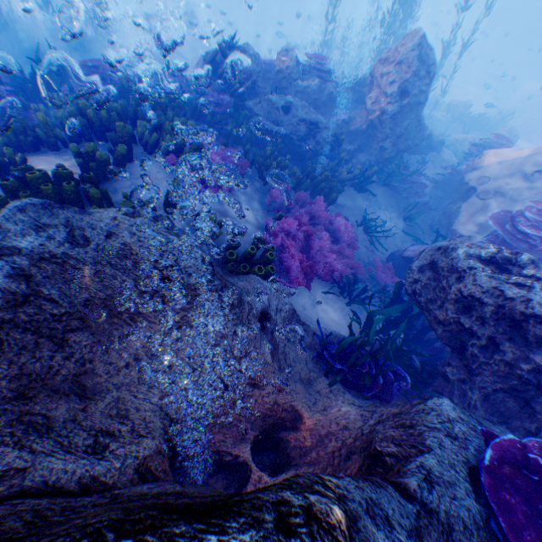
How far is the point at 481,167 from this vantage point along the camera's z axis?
30.2 ft

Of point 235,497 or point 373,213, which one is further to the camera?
point 373,213

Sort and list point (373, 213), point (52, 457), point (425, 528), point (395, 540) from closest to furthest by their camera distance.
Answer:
point (395, 540) < point (52, 457) < point (425, 528) < point (373, 213)

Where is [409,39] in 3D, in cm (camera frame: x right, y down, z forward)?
(456, -763, 893)

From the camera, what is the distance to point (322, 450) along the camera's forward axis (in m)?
2.96

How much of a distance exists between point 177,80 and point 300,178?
4861 mm

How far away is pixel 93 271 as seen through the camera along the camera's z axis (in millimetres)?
2129

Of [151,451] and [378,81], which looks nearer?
[151,451]

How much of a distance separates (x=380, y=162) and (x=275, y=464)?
10829 millimetres

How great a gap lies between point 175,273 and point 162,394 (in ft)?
3.29

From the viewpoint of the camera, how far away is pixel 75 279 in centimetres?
207

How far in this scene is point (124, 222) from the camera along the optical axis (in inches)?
92.6

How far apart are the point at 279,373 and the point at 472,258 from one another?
325cm

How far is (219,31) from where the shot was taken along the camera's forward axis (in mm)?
38375

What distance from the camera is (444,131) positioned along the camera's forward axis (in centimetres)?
1842

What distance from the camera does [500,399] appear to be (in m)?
3.50

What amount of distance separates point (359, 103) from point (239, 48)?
5.56 m

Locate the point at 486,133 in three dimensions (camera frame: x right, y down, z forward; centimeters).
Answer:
(1588, -1014, 1997)

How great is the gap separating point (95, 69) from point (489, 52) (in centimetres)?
5404

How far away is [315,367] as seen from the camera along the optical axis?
390 cm

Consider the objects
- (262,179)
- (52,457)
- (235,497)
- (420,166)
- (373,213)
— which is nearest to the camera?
(235,497)

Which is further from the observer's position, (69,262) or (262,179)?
(262,179)

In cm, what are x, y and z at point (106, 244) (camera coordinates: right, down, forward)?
(-134, -22, 220)
